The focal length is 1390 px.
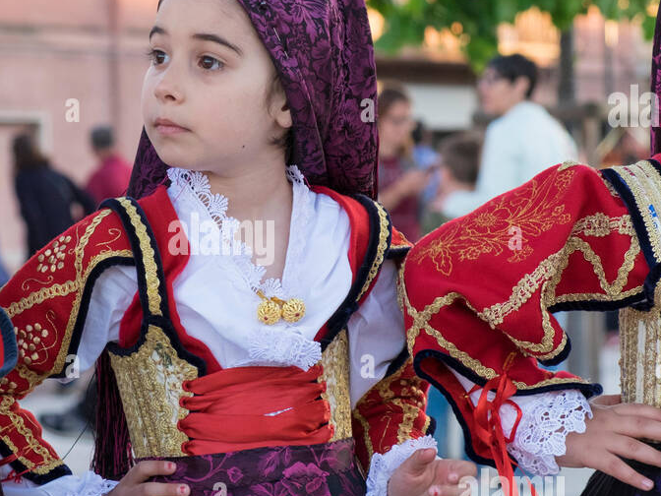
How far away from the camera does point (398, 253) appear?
2249mm

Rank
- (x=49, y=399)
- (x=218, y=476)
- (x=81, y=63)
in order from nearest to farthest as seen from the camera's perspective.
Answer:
1. (x=218, y=476)
2. (x=49, y=399)
3. (x=81, y=63)

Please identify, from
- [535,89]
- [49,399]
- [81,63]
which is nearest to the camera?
[535,89]

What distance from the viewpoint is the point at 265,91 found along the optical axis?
215 centimetres

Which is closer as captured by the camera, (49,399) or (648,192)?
(648,192)

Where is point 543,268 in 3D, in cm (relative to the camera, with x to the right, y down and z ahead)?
(31, 3, 204)

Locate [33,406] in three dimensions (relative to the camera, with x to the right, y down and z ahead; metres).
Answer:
(-1.80, 0.97, 8.30)

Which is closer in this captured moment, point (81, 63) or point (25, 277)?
point (25, 277)

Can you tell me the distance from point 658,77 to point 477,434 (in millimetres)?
634

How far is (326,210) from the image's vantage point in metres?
2.24

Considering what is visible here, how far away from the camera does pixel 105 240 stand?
2.10 meters

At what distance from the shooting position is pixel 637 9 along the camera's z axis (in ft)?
22.3

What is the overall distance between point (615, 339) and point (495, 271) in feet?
33.7

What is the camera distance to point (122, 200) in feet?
7.03

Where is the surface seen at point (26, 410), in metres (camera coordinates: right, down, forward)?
(-0.48, 0.26, 2.16)

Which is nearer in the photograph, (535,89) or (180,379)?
(180,379)

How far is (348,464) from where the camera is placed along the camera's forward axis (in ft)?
7.19

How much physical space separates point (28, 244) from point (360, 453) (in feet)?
22.0

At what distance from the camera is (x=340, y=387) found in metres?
2.21

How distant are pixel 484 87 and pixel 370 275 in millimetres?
4097

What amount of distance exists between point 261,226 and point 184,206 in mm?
126

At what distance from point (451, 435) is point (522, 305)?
458 cm

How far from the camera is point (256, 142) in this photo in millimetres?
2163
